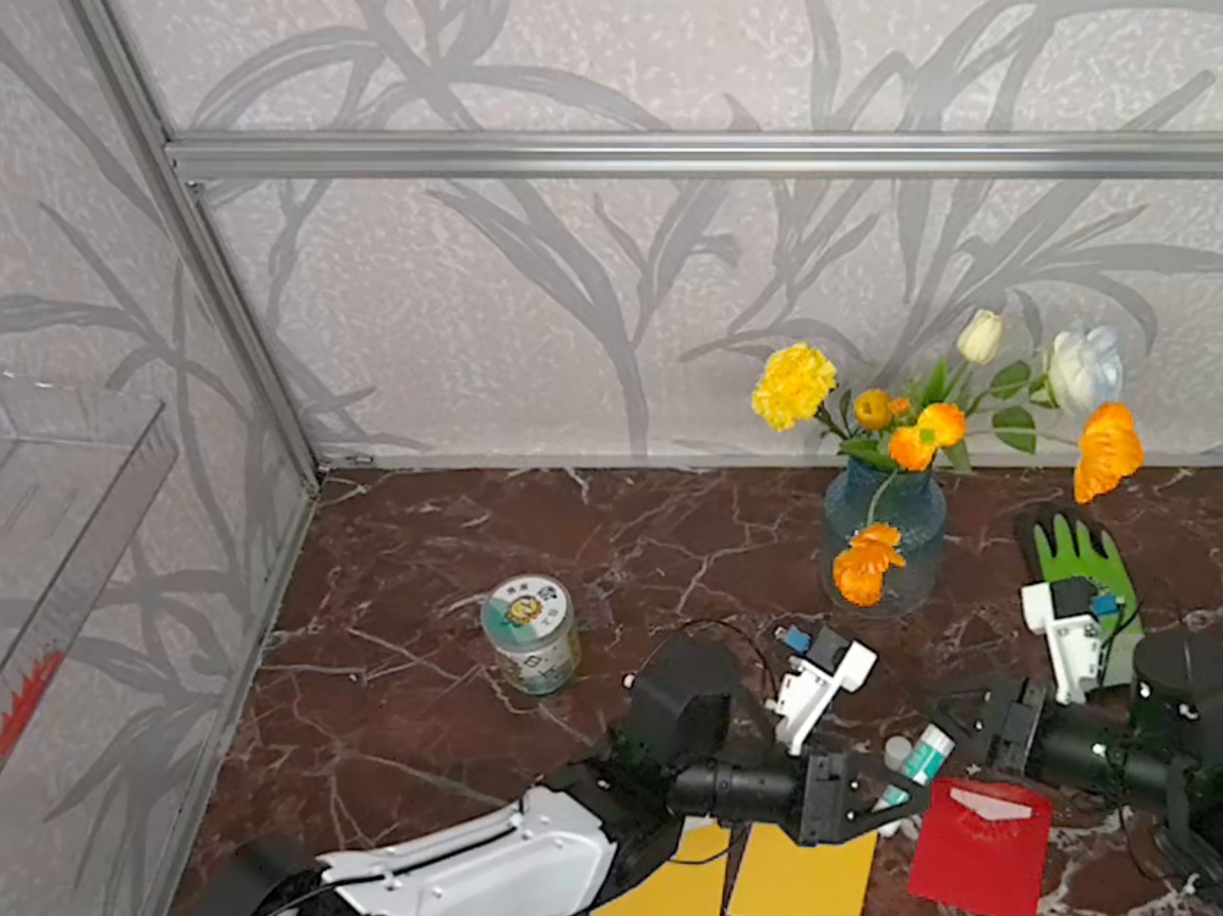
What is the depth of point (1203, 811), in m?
0.65
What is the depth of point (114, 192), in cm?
92.2
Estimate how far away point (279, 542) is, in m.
1.23
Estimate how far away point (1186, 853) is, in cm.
62.7
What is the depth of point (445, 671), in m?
1.06
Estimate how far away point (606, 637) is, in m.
1.08
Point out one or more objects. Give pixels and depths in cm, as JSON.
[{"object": "blue textured glass vase", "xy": [911, 502], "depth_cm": 101.4}, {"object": "artificial flower bouquet", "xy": [1079, 395], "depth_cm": 83.2}]
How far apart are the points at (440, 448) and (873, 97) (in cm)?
64.2
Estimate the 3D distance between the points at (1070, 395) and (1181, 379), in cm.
43.5
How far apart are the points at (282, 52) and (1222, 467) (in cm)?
104.5
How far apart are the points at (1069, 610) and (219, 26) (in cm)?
83.6
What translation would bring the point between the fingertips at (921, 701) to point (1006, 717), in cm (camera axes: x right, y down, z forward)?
4.5, -0.1, -8.5
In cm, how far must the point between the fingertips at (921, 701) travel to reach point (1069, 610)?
12.7
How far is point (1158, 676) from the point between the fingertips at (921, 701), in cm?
19.9
